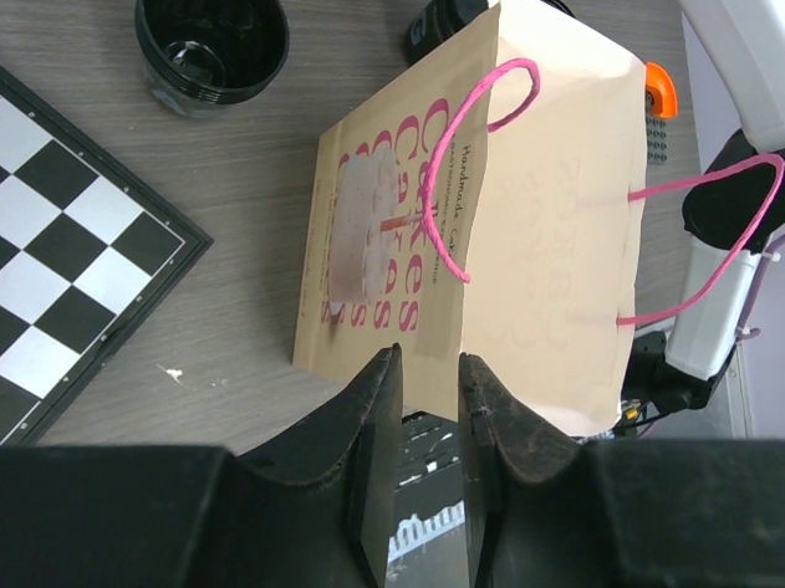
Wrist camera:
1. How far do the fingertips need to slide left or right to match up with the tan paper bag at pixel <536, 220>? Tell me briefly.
Estimate: 7.3 cm right.
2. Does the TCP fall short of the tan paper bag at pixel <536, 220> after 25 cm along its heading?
No
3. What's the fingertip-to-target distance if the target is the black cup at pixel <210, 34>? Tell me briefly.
Something like 36.8 cm.
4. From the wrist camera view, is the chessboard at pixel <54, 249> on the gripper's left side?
Yes
